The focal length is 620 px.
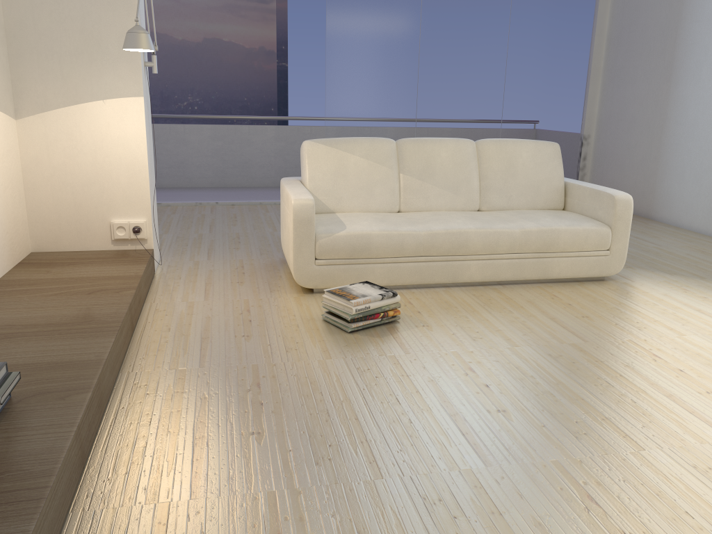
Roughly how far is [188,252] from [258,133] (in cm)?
329

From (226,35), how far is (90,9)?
29.2 ft

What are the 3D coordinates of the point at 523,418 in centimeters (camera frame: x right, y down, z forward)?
(61, 55, 223)

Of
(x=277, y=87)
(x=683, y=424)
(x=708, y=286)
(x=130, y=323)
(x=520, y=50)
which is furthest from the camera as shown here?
(x=277, y=87)

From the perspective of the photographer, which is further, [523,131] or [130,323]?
[523,131]

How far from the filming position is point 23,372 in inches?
84.1

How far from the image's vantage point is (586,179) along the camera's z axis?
23.8ft

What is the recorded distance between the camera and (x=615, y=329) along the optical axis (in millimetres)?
3133

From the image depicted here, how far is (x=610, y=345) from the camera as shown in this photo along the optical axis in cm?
293

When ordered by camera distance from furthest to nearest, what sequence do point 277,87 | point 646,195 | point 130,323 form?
point 277,87, point 646,195, point 130,323

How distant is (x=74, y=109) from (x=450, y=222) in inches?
91.5

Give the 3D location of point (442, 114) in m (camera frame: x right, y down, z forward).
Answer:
(0.94, -1.66, 6.71)

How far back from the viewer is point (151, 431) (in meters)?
2.09

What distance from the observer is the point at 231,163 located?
24.4 feet

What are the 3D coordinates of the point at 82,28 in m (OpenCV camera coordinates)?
(-1.55, -1.35, 3.49)

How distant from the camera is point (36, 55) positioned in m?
3.47

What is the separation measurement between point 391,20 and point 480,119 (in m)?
1.44

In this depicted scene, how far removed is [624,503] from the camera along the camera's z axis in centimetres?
177

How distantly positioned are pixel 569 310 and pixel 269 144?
4954 mm

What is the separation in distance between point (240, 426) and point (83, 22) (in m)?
2.62

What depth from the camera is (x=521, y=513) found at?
67.5 inches

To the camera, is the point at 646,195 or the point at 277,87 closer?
the point at 646,195

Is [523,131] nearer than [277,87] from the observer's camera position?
Yes
